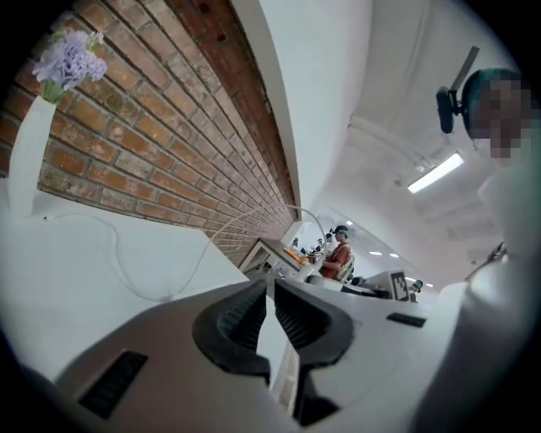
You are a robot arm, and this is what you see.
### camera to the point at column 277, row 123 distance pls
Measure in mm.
569 mm

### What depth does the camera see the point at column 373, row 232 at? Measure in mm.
2711 mm

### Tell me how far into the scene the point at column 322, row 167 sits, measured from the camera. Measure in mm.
1565 mm

